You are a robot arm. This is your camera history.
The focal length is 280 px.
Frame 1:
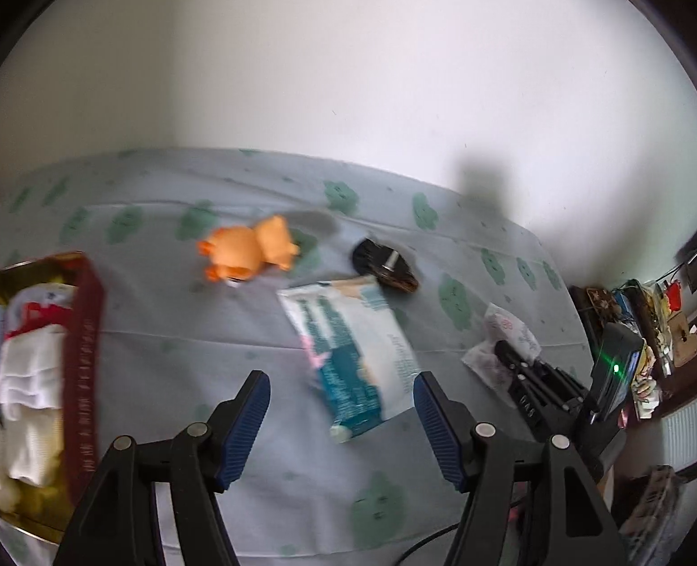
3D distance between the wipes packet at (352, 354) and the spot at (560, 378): 8.6 inches
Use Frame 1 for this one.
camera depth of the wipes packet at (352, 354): 7.9 inches
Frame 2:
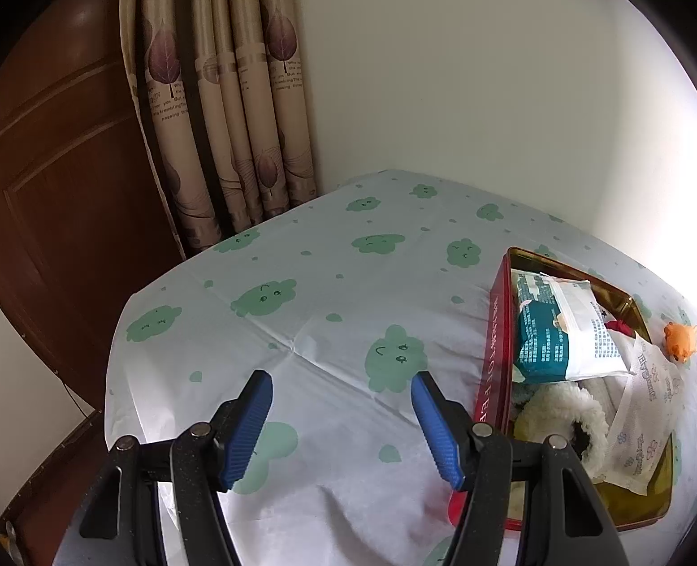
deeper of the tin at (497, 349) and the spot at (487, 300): the spot at (487, 300)
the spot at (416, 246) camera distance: 12.7 inches
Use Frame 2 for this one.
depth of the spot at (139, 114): 13.6 inches
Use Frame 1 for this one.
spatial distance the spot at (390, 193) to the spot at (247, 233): 9.5 inches
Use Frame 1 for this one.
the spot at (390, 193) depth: 15.5 inches
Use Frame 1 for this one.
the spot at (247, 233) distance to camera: 9.0 inches
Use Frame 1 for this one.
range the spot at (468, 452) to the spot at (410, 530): 6.8 inches
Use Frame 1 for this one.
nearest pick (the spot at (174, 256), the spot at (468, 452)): the spot at (468, 452)
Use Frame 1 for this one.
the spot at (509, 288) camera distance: 14.3 inches
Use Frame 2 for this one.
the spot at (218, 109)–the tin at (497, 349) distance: 25.8 inches
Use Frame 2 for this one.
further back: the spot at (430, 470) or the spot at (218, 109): the spot at (218, 109)
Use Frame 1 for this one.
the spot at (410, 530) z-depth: 5.8 inches
